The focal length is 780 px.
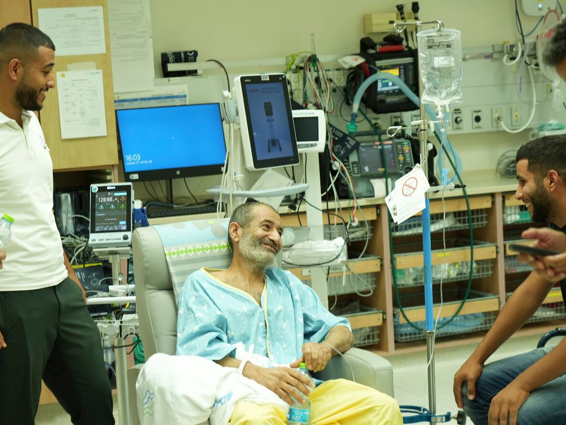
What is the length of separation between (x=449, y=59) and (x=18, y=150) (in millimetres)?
1601

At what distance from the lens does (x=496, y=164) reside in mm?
5330

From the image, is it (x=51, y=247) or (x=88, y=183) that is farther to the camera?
(x=88, y=183)

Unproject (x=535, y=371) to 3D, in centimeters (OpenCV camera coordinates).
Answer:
(74, 47, 231)

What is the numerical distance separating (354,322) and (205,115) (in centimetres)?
143

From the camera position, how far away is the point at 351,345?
2.72 m

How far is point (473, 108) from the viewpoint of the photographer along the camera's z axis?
515 cm

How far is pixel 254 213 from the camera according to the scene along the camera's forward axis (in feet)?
9.28

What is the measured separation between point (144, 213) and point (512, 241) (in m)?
2.44

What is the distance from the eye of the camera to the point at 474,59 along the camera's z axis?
5.18 meters

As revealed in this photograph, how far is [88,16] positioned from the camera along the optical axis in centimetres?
373

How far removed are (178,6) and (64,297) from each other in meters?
2.60

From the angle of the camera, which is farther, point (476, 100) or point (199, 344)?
point (476, 100)

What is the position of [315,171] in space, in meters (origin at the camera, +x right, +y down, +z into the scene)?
(0.14, -0.17, 3.35)

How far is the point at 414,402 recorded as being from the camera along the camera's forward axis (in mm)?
3939

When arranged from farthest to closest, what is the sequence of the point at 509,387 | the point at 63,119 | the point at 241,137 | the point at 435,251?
the point at 435,251 → the point at 63,119 → the point at 241,137 → the point at 509,387

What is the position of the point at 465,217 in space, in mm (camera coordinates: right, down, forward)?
(1068, 33, 4613)

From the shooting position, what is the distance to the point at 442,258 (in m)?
4.53

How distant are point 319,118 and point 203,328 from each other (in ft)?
3.81

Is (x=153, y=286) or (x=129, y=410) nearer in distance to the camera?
(x=153, y=286)

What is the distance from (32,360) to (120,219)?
2.73 feet

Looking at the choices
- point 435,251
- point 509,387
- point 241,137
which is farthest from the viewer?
point 435,251

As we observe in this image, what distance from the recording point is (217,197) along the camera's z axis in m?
4.12
